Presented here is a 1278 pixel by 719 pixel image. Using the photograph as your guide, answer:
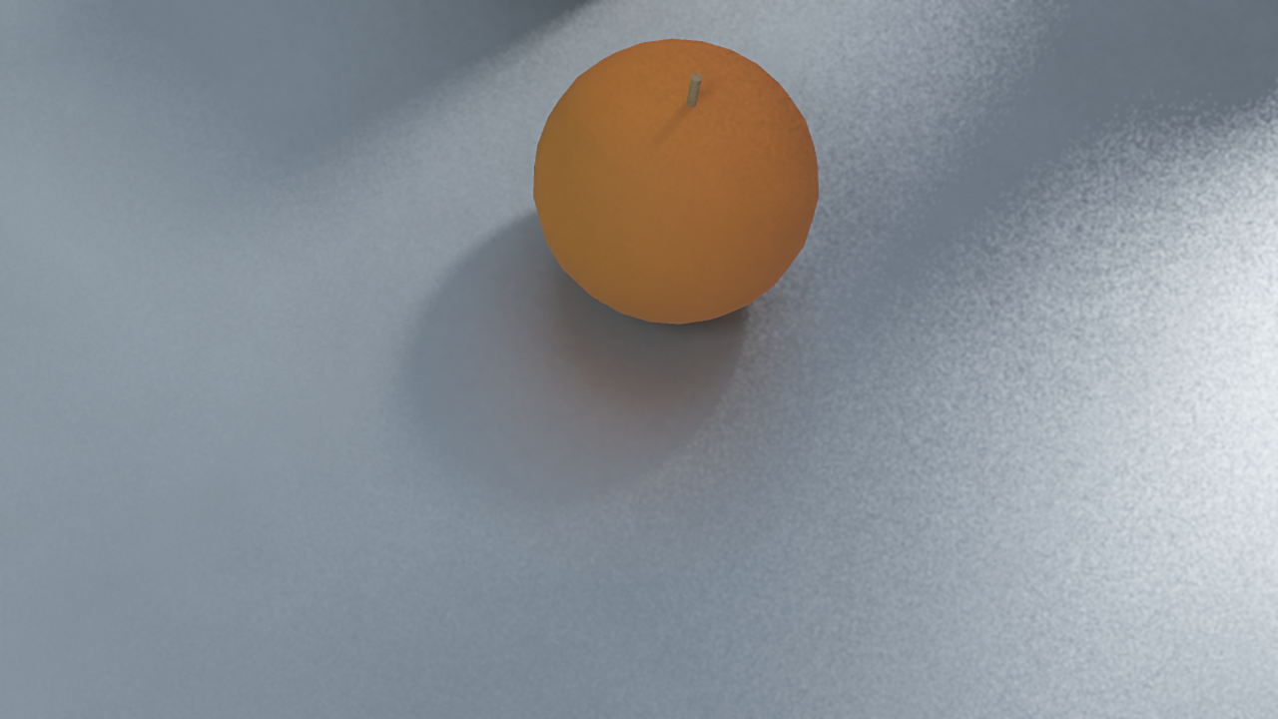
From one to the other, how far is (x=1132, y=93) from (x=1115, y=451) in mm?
111

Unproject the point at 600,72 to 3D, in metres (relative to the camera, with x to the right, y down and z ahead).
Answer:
(-0.009, -0.069, 0.878)

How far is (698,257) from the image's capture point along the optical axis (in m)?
0.863

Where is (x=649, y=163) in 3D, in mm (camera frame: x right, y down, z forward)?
(2, -46, 858)

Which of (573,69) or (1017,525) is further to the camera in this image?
(573,69)

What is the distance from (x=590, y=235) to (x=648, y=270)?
0.053ft

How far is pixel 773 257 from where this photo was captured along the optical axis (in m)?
0.874

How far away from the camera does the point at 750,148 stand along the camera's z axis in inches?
33.99

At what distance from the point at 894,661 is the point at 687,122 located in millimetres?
136

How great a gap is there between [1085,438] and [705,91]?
0.427 ft

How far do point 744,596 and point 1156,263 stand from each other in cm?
14.9

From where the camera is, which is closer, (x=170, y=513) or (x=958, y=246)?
(x=170, y=513)

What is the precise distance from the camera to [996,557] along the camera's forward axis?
0.881m

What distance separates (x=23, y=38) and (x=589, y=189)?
0.544ft

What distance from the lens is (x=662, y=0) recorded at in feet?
3.155

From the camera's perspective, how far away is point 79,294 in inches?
35.17

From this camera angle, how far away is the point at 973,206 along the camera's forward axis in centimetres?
93.6

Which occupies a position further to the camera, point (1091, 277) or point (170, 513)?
point (1091, 277)

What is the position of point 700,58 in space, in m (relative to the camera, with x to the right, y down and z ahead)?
(0.015, -0.072, 0.875)

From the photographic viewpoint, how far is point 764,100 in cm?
87.2

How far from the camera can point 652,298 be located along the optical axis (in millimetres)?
873
